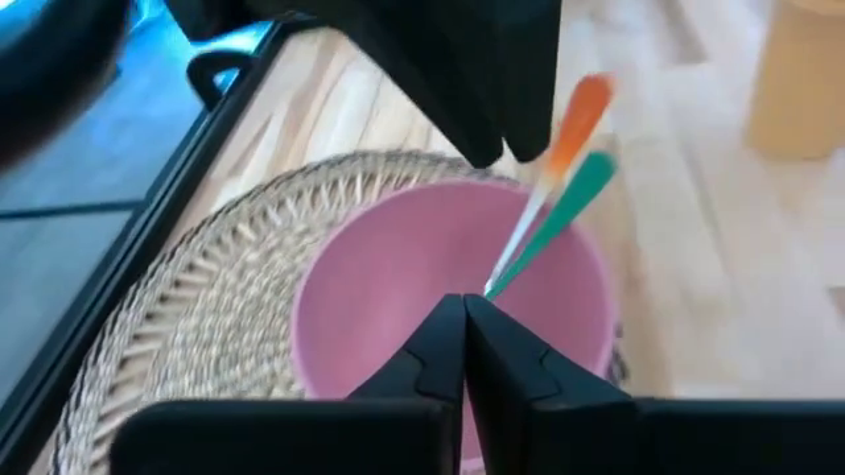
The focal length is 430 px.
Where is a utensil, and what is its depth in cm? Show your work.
Position in the image: (597, 170)
Endpoints: (517, 275), (609, 154)
Apparent size = sqrt((609 - 517)^2 + (275 - 154)^2) = 152 px
Actual size ≈ 7.1 cm
Depth = focal length * actual size / apparent size = 430 * 7.1 / 152 = 20.1 cm
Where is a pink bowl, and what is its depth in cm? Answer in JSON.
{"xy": [412, 252], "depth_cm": 26.2}
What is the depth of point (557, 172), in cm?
21.4
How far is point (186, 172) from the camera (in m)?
0.438
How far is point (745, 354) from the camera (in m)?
0.218
